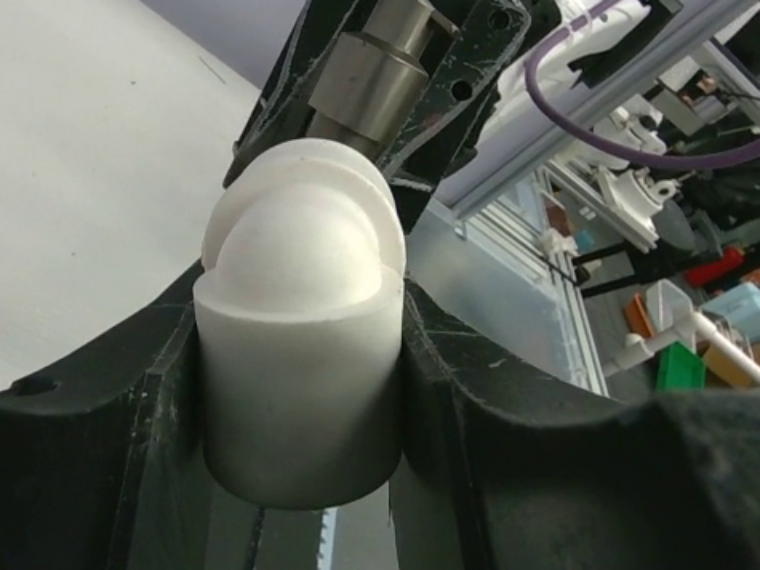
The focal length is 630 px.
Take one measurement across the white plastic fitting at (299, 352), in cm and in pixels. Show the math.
Real size: about 6.3 cm
Edges: (299, 141), (299, 508)
Apparent size = 508 - 141 = 367 px
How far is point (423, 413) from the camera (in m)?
0.082
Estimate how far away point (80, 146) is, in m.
0.572
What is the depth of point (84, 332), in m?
0.464
